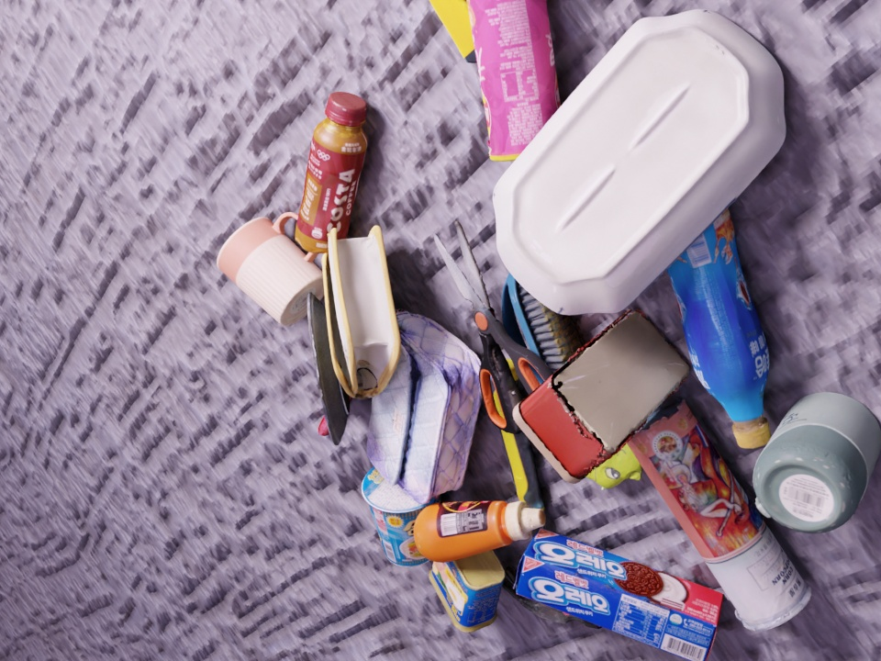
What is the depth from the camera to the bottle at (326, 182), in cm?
90.4
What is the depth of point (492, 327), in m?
0.816
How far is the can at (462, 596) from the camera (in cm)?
99.7
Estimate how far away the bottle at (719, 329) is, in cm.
71.9
